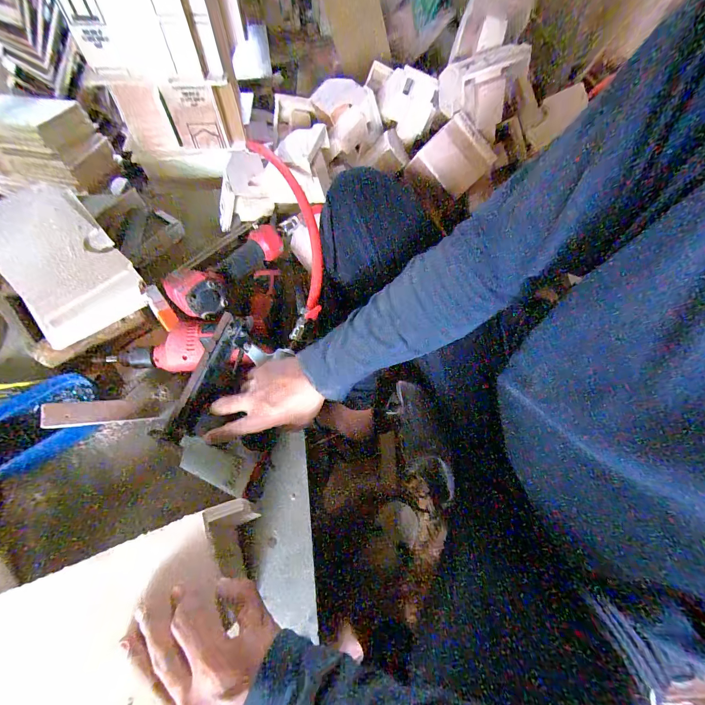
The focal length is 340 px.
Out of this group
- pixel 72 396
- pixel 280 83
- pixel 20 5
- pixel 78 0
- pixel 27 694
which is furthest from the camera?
pixel 280 83

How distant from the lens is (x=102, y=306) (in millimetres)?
461

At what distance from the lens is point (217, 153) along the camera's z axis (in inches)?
29.02

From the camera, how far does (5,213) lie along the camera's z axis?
1.618ft

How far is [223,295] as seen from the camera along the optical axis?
0.499 metres

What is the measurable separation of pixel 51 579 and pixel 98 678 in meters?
0.090

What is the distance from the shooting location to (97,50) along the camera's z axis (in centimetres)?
60.7

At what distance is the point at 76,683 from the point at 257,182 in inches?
26.21

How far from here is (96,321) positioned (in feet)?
1.506

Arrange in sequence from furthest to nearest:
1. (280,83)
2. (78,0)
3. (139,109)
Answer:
(280,83) → (139,109) → (78,0)

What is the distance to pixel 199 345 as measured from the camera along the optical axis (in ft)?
1.535

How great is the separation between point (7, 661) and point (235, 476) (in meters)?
0.219

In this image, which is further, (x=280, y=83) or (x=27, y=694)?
(x=280, y=83)

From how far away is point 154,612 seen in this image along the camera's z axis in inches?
10.42

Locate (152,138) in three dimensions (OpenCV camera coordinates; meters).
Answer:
(-0.413, -0.437, 0.693)

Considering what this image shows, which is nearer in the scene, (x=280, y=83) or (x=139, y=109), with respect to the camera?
(x=139, y=109)

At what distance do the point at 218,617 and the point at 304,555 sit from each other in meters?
0.165

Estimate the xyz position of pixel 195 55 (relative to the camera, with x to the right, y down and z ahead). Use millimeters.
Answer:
(-276, -517, 592)

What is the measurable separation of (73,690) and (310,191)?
65.5cm

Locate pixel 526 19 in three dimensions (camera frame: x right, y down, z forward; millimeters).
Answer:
(279, -535, 552)

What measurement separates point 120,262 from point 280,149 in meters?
0.311

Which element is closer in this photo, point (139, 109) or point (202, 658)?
point (202, 658)

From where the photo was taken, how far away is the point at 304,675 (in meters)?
0.233
